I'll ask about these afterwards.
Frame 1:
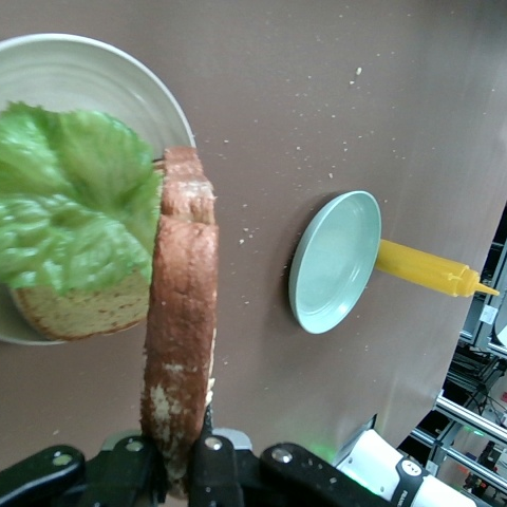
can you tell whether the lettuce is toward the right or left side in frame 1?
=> left
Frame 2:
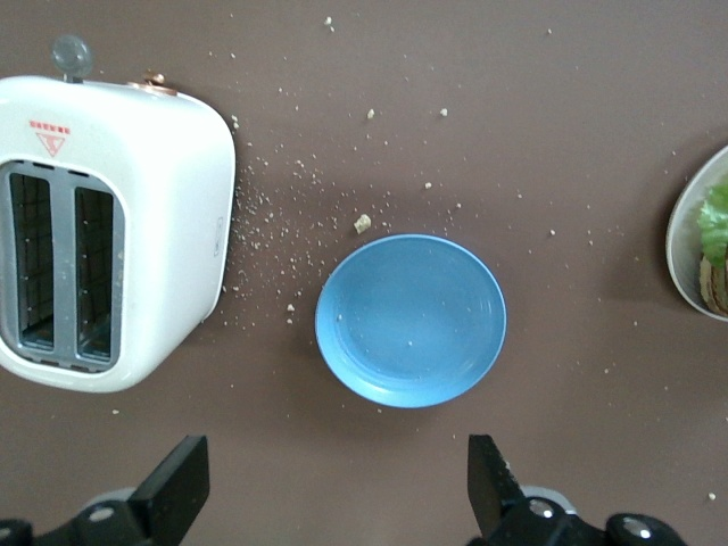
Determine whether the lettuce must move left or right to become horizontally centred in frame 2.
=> left
